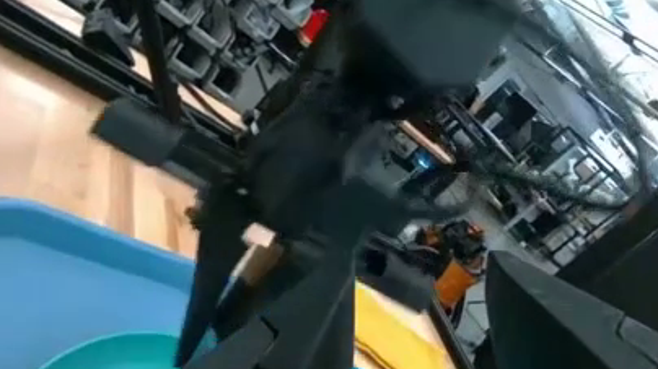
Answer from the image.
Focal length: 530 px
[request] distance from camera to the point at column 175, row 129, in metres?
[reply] 0.24 m
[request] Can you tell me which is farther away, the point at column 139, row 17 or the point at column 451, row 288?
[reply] the point at column 451, row 288
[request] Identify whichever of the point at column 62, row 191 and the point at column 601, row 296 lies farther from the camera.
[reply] the point at column 601, row 296
